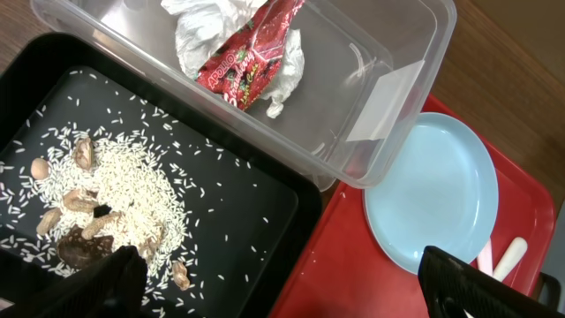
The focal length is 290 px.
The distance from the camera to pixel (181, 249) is 26.6 cm.
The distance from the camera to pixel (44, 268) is 23.5 cm.
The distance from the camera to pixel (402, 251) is 32.7 cm.
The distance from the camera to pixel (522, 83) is 40.2 cm.
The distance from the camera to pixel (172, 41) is 27.5 cm.
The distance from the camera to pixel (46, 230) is 23.7 cm.
